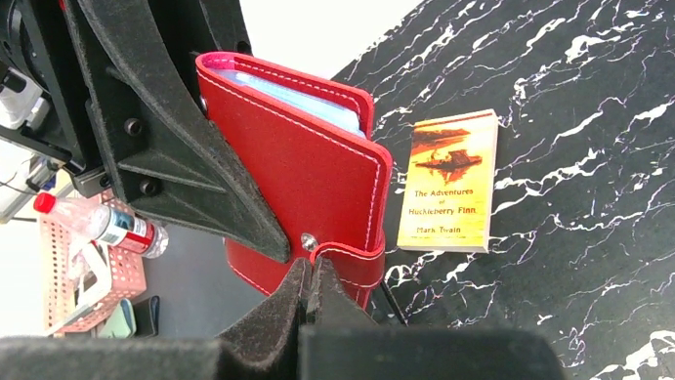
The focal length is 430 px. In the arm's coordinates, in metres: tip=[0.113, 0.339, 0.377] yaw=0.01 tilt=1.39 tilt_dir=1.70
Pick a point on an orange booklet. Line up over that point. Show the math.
Orange booklet: at (447, 200)
Where the gripper would land: (522, 375)
Gap right in the picture ≈ -0.038 m
Gap up in the picture ≈ 0.199 m
Picture right, in the arm's axes = (cos(yaw), sin(yaw)) = (cos(0.01), sin(0.01)) = (1.000, 0.010)
Picture up, in the arm's axes = (-sin(yaw), cos(yaw)) = (-0.010, 1.000)
Move = gap right · picture right + gap up · picture up = -0.038 · (1.000, 0.010) + 0.199 · (-0.010, 1.000) = (-0.040, 0.199) m
Target = tip + move = (0.113, 0.339) + (-0.040, 0.199) = (0.073, 0.538) m
Length of the move = √((-0.040)² + 0.199²) = 0.203 m
Lined up before moving (within 0.02 m)? 0.203 ≥ 0.02, so no
